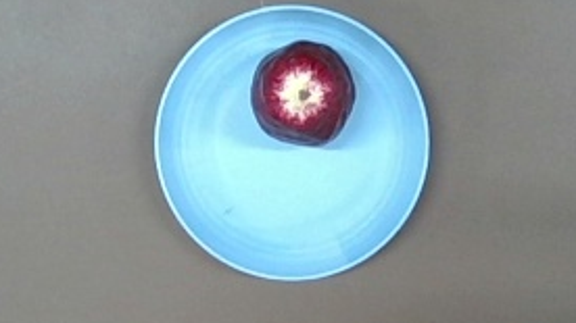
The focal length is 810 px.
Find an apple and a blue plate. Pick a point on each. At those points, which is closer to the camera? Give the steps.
Apple: pixel (305, 94), depth ≈ 52.2 cm
Blue plate: pixel (286, 211), depth ≈ 61.5 cm
Comparison: 52.2 < 61.5
Closer: apple
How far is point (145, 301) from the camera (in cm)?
63.6
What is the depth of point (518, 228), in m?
0.617
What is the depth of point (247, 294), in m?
0.632
